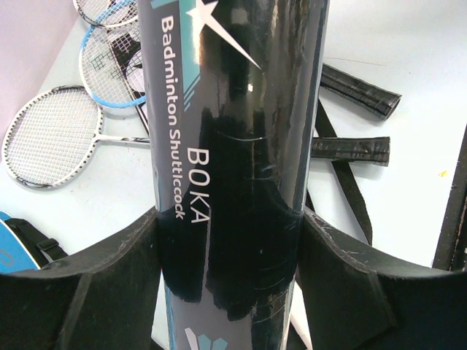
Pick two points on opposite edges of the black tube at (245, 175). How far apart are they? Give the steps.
Actual size: about 5.6 cm
Edge pixels: (155, 175), (306, 175)
Apparent size = 306 - 155 = 151 px
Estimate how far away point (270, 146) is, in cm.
9.0
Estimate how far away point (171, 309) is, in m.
0.129
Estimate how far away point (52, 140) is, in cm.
49.9
